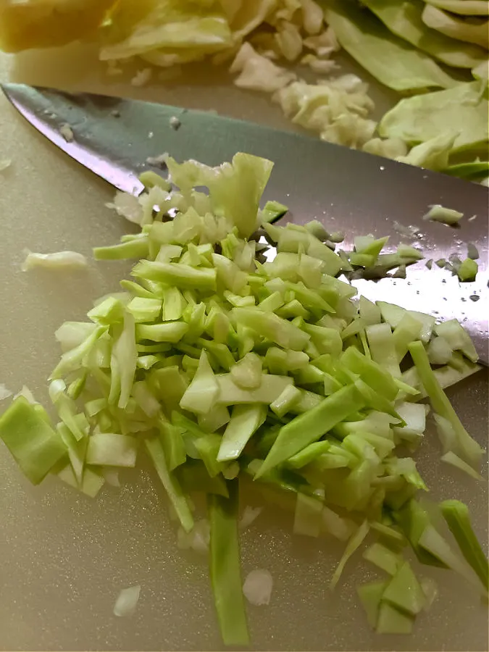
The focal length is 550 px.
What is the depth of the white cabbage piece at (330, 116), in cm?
18.7
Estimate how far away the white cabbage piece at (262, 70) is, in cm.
19.6
